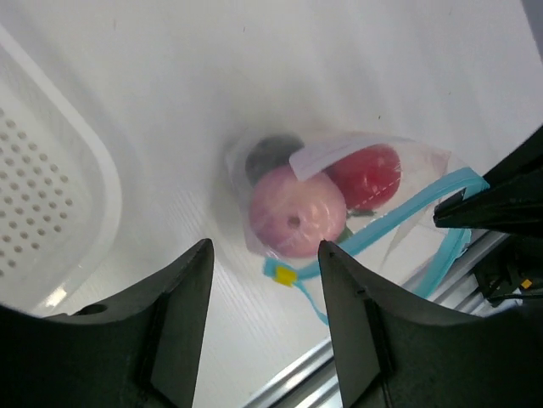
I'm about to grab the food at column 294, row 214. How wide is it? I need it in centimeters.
Probably around 8.1cm.
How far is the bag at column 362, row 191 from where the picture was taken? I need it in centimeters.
I'd say 29.9cm.
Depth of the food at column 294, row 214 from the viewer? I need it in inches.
It's roughly 10.5in from the lens.
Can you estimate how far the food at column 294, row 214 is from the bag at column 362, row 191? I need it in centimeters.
~7.5cm
